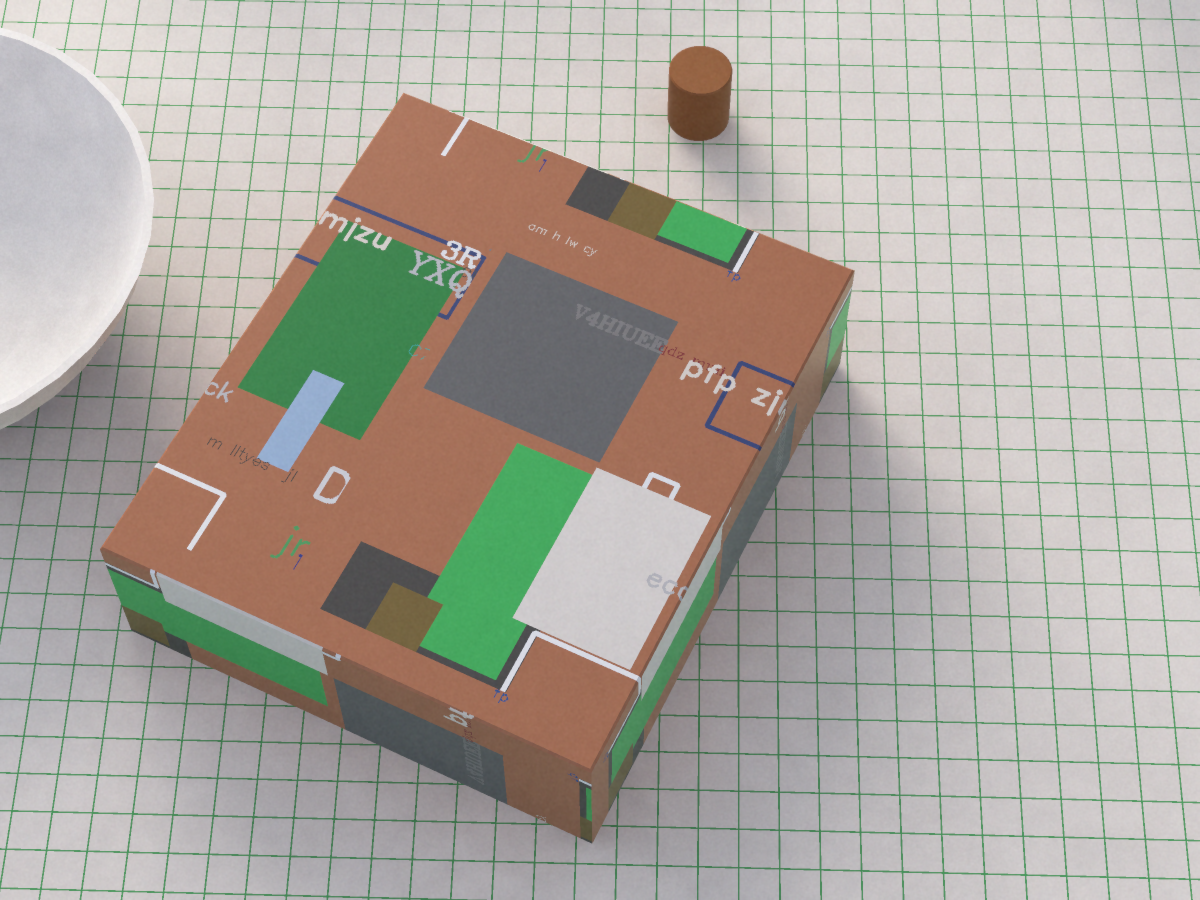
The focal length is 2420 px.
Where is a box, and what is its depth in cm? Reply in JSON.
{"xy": [485, 460], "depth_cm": 76.3}
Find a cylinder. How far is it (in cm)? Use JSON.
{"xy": [699, 93], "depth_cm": 87.6}
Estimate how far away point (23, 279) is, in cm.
86.5
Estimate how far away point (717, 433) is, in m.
0.768
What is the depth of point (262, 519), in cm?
75.3
